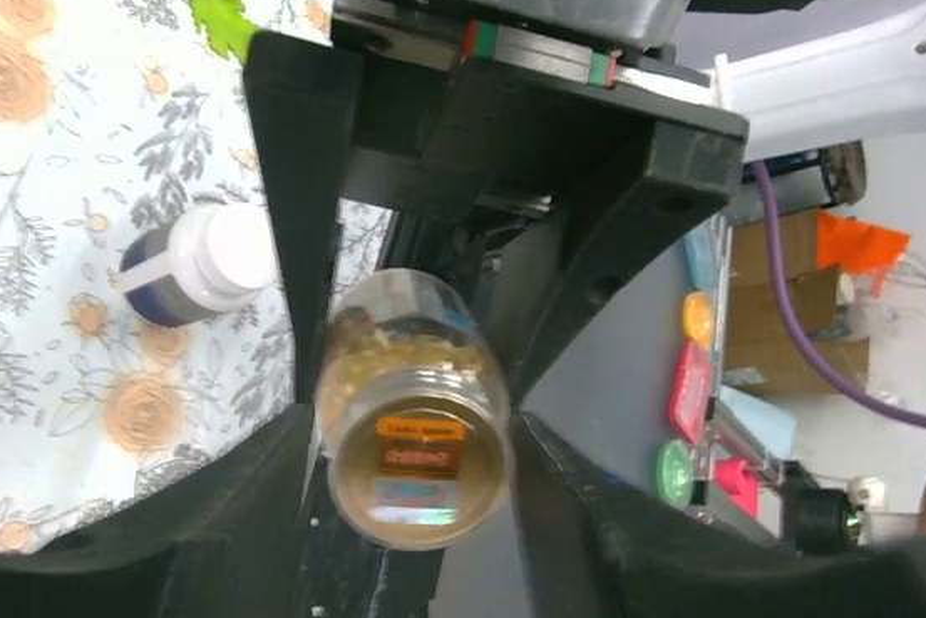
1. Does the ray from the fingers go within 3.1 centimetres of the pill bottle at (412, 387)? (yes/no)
yes
